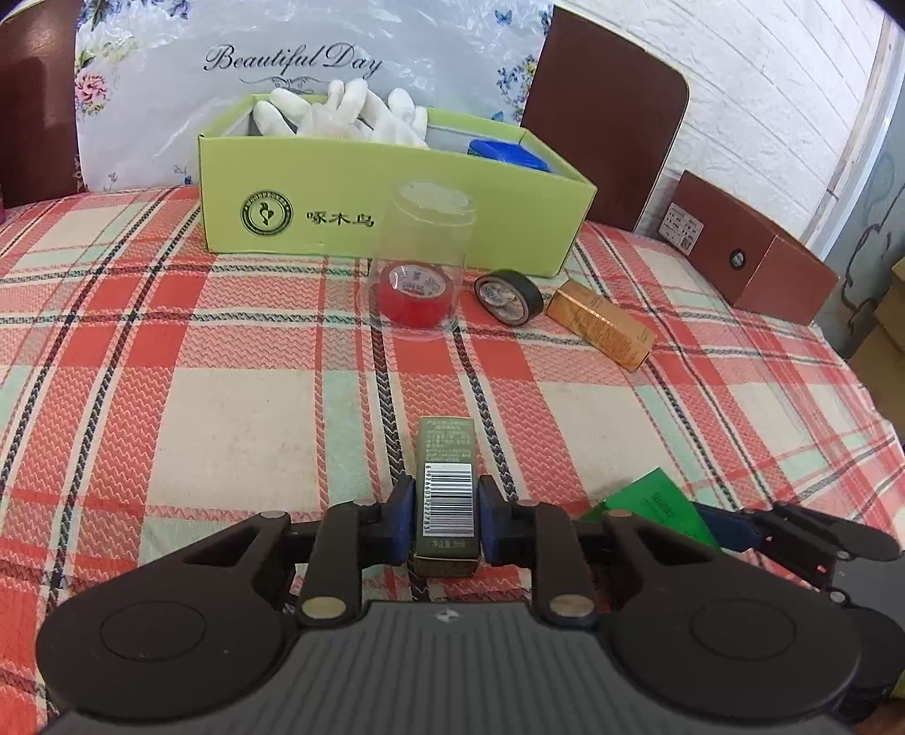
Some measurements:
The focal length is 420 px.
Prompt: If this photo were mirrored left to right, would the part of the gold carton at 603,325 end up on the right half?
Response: no

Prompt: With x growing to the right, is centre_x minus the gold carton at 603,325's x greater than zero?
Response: no

